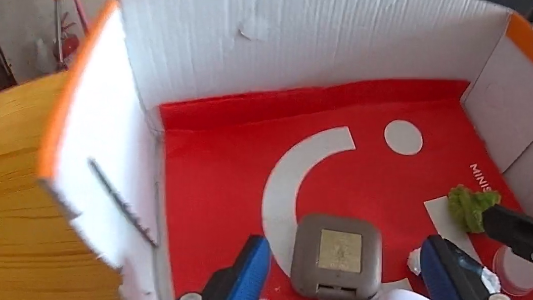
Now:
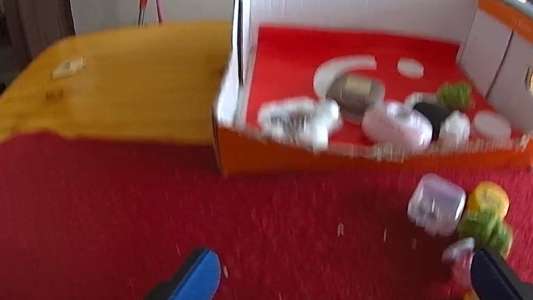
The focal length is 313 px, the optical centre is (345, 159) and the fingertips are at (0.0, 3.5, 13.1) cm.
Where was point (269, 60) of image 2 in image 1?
[186, 165]
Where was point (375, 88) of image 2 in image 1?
[368, 254]
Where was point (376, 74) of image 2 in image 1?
[357, 170]
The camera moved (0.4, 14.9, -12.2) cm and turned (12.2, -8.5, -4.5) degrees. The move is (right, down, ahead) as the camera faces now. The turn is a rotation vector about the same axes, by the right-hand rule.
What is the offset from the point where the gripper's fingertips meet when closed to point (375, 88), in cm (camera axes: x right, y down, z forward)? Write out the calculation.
Same point in image 1: (368, 254)
Lens distortion: small
Corrected for the turn = (368, 254) rotated by (-12.2, 8.5, 4.5) degrees = (409, 340)
Parallax in y = 340 - 88 = 252 px
Pixels from centre = 340 - 159 = 181 px
Depth = (focal length × move down - pixels from centre × move ahead) / parallax = (313 × 14.9 - 181 × (-12.2)) / 252 = (4663.7 - (-2208.2)) / 252 = 6871.9 / 252 = 27.3 cm
Right of the camera ≈ 2.8 cm
Down from the camera ≈ -6.3 cm
From the fingertips = (right, down, depth) - fingertips = (2.8, -6.3, 27.3) - (0.0, 3.5, 13.1) = (2.8, -9.8, 14.2) cm
Is that point where the fingertips would close? no
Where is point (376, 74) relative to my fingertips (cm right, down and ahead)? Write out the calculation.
Same point in image 1: (357, 170)
Lens distortion: small
Corrected for the turn = (357, 170) rotated by (-12.2, 8.5, 4.5) degrees = (402, 242)
Parallax in y = 242 - 74 = 168 px
Pixels from centre = 242 - 159 = 83 px
Depth = (focal length × move down - pixels from centre × move ahead) / parallax = (313 × 14.9 - 83 × (-12.2)) / 168 = (4663.7 - (-1012.6)) / 168 = 5676.3 / 168 = 33.8 cm
Right of the camera ≈ 3.6 cm
Down from the camera ≈ -9.5 cm
From the fingertips = (right, down, depth) - fingertips = (3.6, -9.5, 33.8) - (0.0, 3.5, 13.1) = (3.6, -13.0, 20.7) cm
Is that point where the fingertips would close? no
